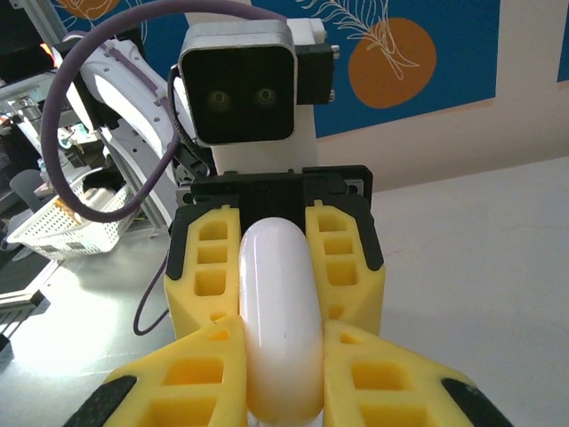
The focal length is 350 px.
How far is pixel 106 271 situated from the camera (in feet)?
2.587

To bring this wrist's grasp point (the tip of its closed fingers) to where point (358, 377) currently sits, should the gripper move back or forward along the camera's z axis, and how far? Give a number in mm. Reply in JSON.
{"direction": "back", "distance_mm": 23}

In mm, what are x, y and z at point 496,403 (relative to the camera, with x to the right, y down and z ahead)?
(228, 202, 368)

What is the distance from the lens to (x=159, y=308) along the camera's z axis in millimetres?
637

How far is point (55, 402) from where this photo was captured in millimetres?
527

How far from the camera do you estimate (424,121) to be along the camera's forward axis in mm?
715

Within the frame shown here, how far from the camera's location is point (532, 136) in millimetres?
719

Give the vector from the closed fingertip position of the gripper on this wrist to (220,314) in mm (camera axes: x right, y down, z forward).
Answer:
(-21, -2, 14)

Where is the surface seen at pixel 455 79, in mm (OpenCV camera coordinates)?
(332, -257, 666)

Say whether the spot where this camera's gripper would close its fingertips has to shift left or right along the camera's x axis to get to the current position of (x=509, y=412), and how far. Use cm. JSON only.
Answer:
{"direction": "right", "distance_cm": 23.4}

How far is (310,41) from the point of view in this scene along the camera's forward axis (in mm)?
142

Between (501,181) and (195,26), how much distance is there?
70.8cm

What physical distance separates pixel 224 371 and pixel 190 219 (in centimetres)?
8.2

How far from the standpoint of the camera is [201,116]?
13.5cm

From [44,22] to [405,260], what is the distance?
2.490 ft

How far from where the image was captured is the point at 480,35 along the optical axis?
0.621 meters

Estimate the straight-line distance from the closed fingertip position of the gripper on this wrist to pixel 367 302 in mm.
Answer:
32

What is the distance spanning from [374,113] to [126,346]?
635 mm

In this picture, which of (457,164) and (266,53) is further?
(457,164)

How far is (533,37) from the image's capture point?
2.029ft

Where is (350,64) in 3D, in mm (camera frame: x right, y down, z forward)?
(129, -283, 662)

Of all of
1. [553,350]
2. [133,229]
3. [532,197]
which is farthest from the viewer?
[133,229]

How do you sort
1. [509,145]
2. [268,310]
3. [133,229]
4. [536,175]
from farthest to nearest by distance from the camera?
[133,229], [509,145], [536,175], [268,310]

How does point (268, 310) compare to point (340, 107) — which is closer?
point (268, 310)

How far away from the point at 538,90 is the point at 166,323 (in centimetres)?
81.8

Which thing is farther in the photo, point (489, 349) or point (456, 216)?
point (456, 216)

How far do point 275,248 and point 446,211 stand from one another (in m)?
0.626
